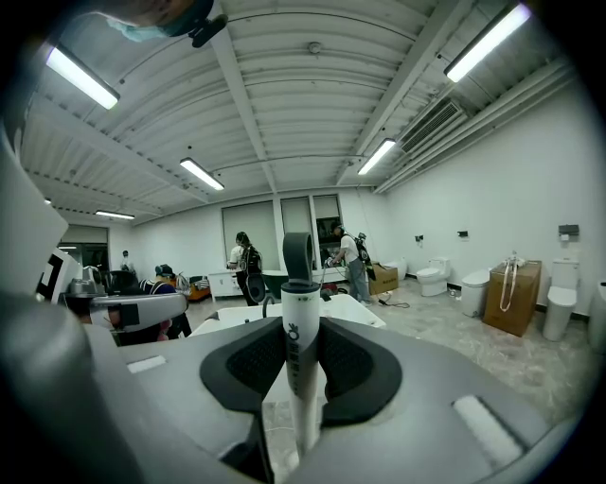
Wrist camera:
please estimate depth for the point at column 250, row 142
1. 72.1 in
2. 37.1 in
1
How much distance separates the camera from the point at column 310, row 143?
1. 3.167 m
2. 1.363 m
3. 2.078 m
3
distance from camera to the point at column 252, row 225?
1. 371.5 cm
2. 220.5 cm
1
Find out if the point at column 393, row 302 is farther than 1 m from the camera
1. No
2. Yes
2
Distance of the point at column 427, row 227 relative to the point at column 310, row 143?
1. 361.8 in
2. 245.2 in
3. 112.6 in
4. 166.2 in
3
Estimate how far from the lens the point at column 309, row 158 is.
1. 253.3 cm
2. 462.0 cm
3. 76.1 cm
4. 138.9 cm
1
